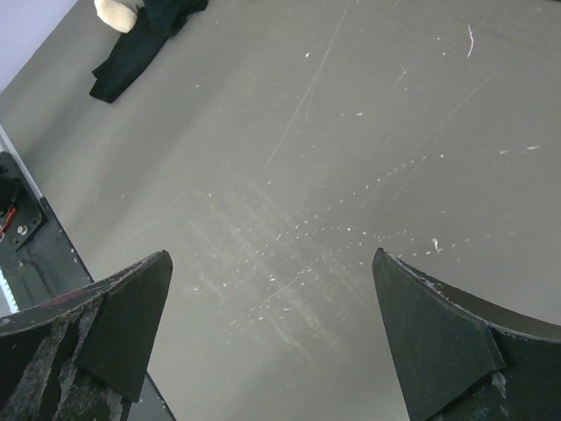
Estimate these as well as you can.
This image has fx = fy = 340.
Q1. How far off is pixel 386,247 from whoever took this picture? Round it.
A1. 33cm

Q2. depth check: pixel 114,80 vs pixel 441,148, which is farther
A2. Pixel 114,80

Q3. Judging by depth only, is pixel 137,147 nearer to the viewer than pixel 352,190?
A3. No

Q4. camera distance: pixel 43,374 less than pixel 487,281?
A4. Yes

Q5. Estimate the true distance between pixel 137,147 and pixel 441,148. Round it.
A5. 39cm

